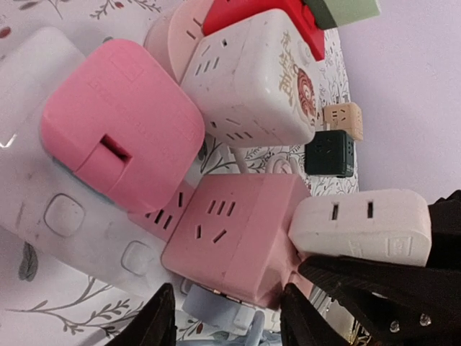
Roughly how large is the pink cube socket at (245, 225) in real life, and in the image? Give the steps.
True span: about 5.8 cm
Opposite edges: (214, 291), (271, 173)
Apparent span = sqrt((271 - 214)^2 + (291 - 173)^2) = 131 px
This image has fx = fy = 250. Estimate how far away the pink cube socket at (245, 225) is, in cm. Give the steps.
Depth = focal length * true span / apparent span = 250 * 5.8 / 131 = 11.1 cm
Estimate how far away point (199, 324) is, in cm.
17.5
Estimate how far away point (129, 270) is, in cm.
10.4
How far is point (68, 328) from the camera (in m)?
0.100
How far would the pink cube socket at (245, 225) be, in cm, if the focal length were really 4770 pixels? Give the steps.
Depth = focal length * true span / apparent span = 4770 * 5.8 / 131 = 211.2 cm
